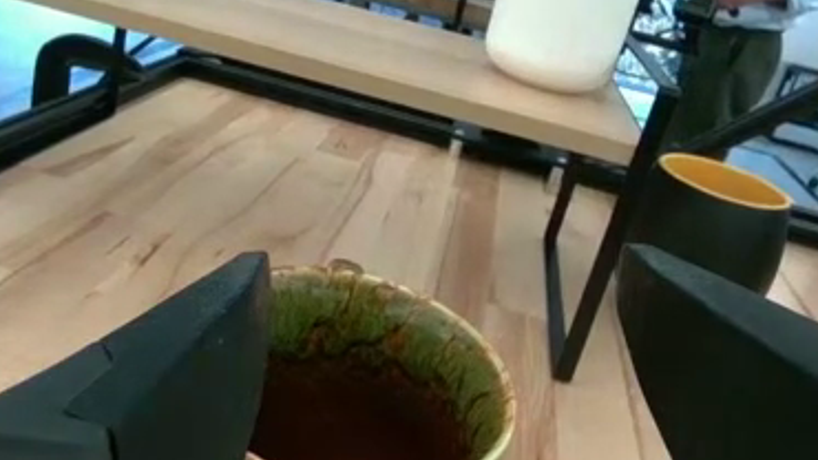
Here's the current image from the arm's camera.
> How far forward must the end effector still travel before its fingertips come level with the dark mug?
Roughly 317mm ahead of the tips.
> On which side, left or right, of the fingers is the dark mug?
Right, no doubt.
